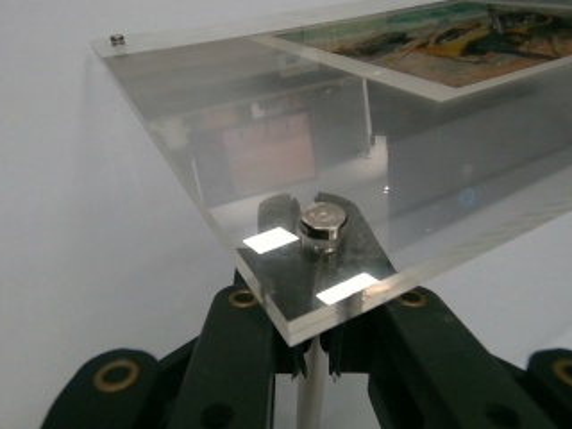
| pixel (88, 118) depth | 186 mm |
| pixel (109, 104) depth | 195 mm |
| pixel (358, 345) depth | 78 mm |
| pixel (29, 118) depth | 183 mm |
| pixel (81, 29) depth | 245 mm |
